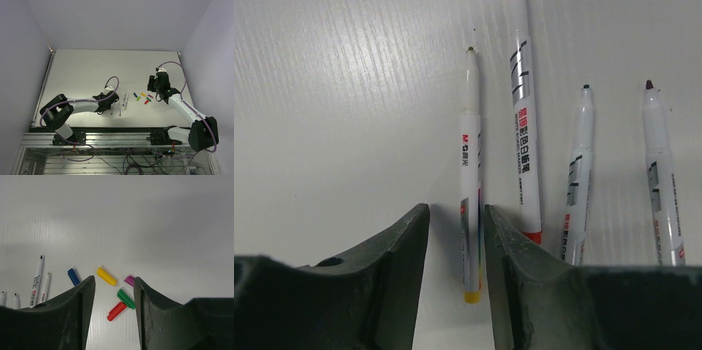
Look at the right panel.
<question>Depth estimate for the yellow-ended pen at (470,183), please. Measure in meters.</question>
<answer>0.147 m</answer>
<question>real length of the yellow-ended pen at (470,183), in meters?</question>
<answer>0.134 m</answer>
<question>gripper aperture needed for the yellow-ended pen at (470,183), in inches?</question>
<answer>0.4 in</answer>
